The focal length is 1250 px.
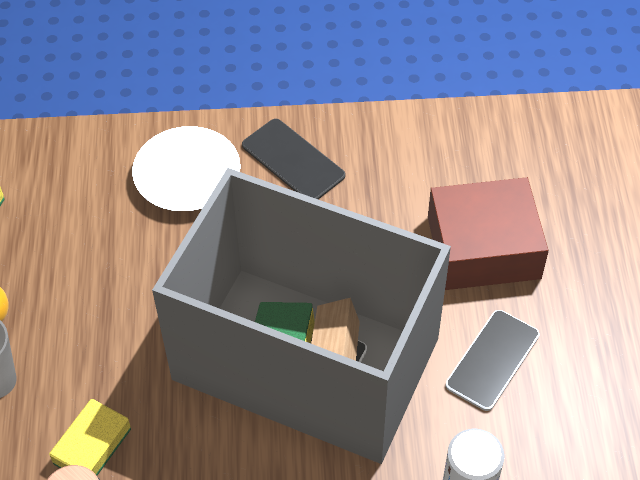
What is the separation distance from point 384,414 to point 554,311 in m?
0.359

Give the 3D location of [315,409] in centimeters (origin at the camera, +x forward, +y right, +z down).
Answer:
(153.7, -0.6, 20.9)

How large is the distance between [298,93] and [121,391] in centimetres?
130.3

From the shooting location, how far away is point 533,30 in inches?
114.95

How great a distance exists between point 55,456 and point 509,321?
0.622 metres

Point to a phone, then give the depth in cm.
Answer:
[492,360], 165.5 cm

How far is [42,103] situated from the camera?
2803 mm

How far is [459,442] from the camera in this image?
1.463 meters

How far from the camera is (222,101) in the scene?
9.193 ft

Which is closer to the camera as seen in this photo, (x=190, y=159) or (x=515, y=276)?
(x=515, y=276)

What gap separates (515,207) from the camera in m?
1.721

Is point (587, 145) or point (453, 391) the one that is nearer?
point (453, 391)

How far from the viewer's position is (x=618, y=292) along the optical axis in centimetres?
172.4

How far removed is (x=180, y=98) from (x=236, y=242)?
3.894 ft

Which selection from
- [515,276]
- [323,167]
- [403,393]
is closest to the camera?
[403,393]

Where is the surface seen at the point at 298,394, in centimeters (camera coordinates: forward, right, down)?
(152.4, -2.6, 18.9)

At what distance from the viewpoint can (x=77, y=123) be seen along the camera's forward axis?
190.8cm

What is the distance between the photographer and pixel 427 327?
5.089ft
